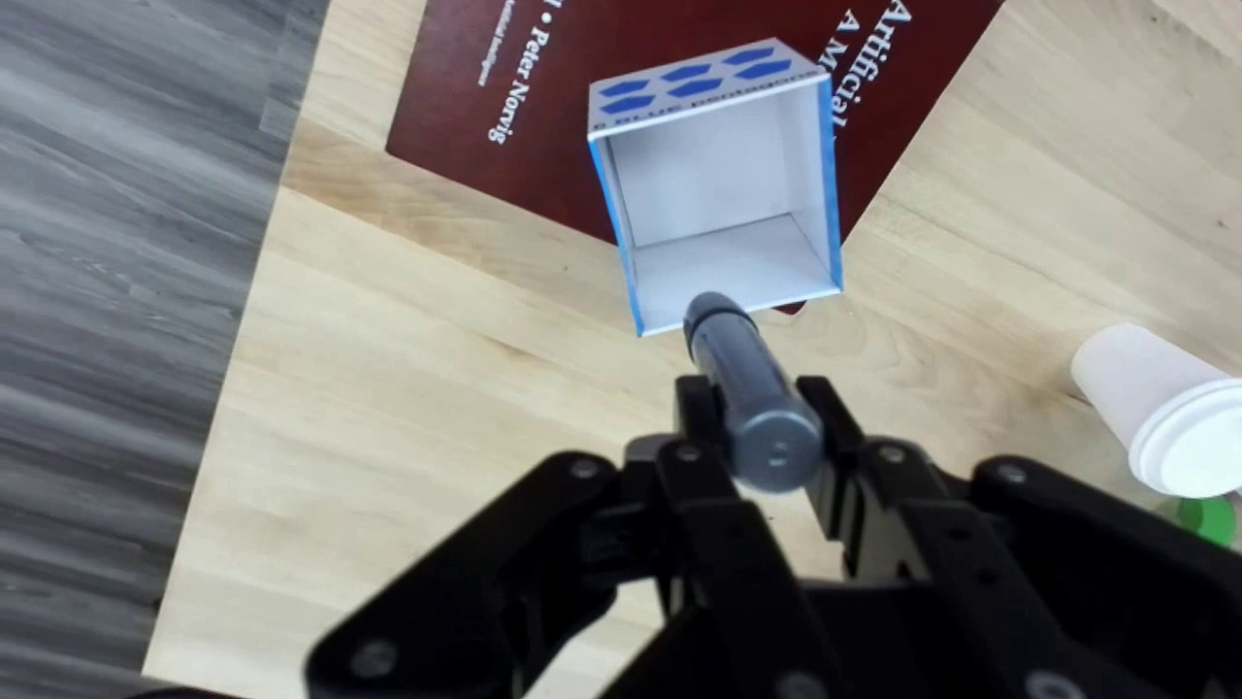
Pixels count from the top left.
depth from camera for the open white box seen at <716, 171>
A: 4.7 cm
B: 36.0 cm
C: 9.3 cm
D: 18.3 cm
B: 36.0 cm
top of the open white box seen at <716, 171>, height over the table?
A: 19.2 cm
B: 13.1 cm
B: 13.1 cm
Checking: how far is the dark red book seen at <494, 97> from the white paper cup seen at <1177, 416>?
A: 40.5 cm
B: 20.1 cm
A: 40.5 cm
